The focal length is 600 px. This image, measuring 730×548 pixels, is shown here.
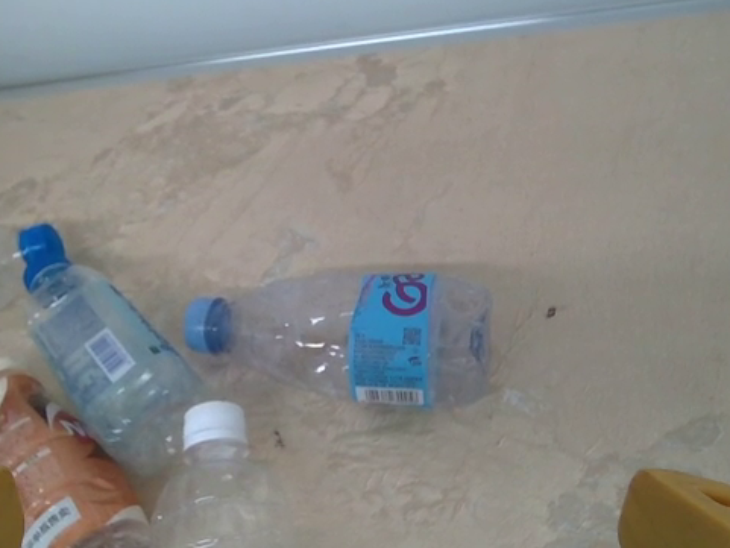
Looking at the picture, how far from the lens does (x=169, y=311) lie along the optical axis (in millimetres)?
378

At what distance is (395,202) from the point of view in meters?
0.40

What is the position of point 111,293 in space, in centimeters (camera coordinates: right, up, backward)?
(-14.5, -1.1, -33.1)

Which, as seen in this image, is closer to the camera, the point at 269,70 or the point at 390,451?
the point at 390,451

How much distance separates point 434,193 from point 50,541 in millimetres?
290

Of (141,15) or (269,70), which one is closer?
(269,70)

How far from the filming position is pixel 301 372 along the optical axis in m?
0.31

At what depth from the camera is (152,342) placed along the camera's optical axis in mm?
305

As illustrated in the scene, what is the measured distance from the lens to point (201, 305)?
0.32 meters

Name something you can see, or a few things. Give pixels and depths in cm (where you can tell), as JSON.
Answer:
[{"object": "brown bottle", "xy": [61, 481], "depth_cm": 25.9}, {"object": "blue label", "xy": [363, 337], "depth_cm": 28.4}, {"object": "white-capped clear bottle", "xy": [205, 527]}]

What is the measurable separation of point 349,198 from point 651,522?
335mm

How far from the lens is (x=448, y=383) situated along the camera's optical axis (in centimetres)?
28.1

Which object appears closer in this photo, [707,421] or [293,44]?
[707,421]

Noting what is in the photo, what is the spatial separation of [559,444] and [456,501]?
57 millimetres

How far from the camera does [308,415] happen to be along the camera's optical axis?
323mm

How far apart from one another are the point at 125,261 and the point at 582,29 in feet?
1.25

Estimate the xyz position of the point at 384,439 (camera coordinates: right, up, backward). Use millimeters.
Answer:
(10, -85, -308)

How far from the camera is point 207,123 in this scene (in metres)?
0.48
